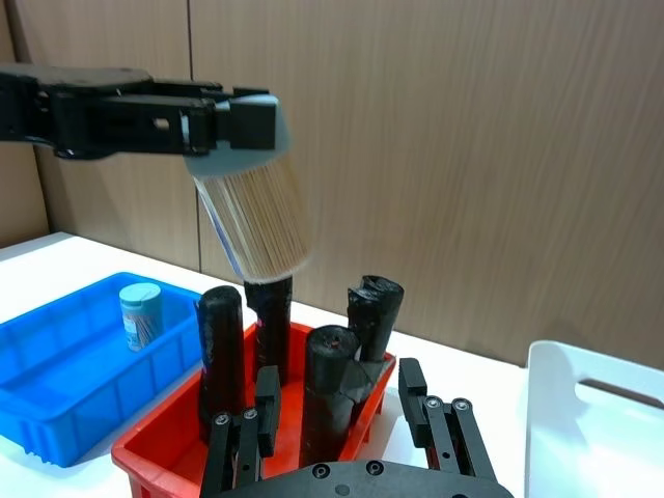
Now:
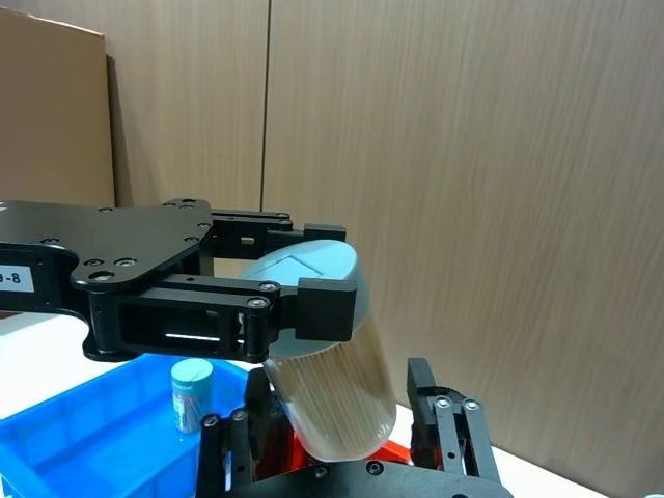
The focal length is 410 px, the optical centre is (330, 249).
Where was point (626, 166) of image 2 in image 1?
[521, 76]
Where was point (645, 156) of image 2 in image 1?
[536, 66]
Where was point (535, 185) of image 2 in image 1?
[449, 98]
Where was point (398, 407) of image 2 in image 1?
[340, 318]
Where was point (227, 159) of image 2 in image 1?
hidden
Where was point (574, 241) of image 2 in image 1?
[482, 148]
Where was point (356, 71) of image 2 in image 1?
out of view
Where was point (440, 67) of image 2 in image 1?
out of view
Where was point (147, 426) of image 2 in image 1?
[101, 350]
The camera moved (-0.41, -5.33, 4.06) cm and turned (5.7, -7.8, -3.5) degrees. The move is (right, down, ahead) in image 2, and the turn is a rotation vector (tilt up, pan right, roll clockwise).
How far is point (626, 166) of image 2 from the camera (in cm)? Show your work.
In image 1: (521, 76)
Lens distortion: small
Corrected for the turn = (521, 76) rotated by (-5.7, 7.8, 3.5) degrees = (595, 125)
Shift in y = 125 − 166 = -41 px
Pixels from centre = 125 − 249 = -124 px
Depth = (focal length × move down − pixels from centre × move ahead) / shift = (410 × (-5.33) − (-124) × 4.06) / (-41) = (-2185.3 − (-503.44)) / (-41) = -1681.86 / (-41) = 41.0 cm
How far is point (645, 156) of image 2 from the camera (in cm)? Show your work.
In image 1: (536, 66)
Lens distortion: small
Corrected for the turn = (536, 66) rotated by (-5.7, 7.8, 3.5) degrees = (612, 115)
Shift in y = 115 − 156 = -41 px
Pixels from centre = 115 − 249 = -134 px
Depth = (focal length × move down − pixels from centre × move ahead) / shift = (410 × (-5.33) − (-134) × 4.06) / (-41) = (-2185.3 − (-544.04)) / (-41) = -1641.26 / (-41) = 40.0 cm
